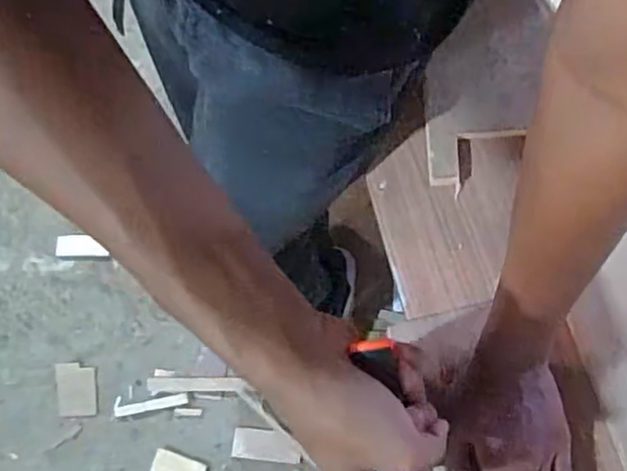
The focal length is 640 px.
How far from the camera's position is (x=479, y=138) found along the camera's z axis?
56.0cm

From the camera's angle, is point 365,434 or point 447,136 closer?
point 365,434

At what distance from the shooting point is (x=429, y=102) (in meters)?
0.570

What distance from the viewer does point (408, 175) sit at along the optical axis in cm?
56.1

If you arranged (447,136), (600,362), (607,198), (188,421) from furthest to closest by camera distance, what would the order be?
(188,421), (447,136), (600,362), (607,198)

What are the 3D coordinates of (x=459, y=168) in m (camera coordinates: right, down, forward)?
(0.126, -0.056, 0.549)

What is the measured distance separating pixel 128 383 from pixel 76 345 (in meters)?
0.132

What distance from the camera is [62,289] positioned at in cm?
136.6

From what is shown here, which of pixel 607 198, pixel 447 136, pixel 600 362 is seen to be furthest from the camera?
pixel 447 136

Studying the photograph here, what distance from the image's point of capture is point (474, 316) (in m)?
0.518

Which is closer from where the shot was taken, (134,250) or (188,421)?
(134,250)

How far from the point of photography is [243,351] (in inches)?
11.41

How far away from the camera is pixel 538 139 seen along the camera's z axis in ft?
1.044

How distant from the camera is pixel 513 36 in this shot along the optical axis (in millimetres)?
576

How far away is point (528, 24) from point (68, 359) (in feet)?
3.514

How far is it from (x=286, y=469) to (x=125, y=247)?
1012mm

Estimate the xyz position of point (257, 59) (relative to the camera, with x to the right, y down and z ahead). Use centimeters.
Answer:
(-3.8, -12.5, 49.0)

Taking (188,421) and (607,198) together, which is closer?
(607,198)

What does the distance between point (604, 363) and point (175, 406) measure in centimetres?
94.5

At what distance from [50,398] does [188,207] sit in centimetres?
113.6

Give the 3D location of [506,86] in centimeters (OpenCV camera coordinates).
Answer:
(17.0, -12.8, 56.7)

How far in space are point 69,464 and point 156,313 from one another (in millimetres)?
333

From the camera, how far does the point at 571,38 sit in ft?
0.863
